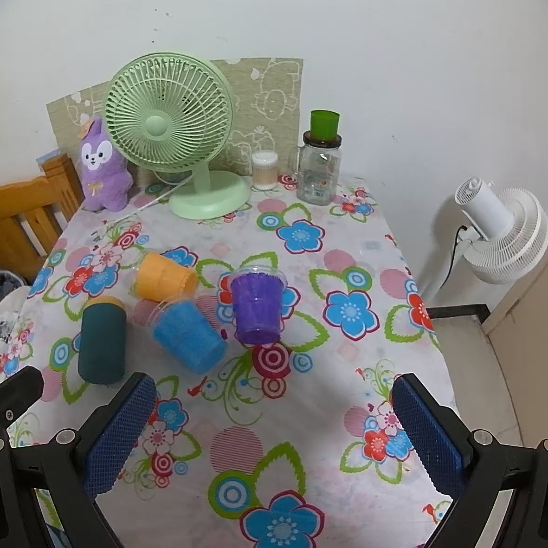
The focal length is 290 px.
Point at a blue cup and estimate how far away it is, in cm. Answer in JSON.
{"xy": [188, 331], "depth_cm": 30.8}
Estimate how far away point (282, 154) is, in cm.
60.5
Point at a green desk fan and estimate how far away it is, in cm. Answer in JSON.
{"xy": [174, 130], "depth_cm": 34.7}
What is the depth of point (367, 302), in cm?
40.5
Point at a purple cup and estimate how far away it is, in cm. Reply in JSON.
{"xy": [256, 307], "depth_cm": 33.0}
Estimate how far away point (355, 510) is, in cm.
23.1
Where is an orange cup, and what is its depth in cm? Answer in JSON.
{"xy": [164, 277], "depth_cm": 36.1}
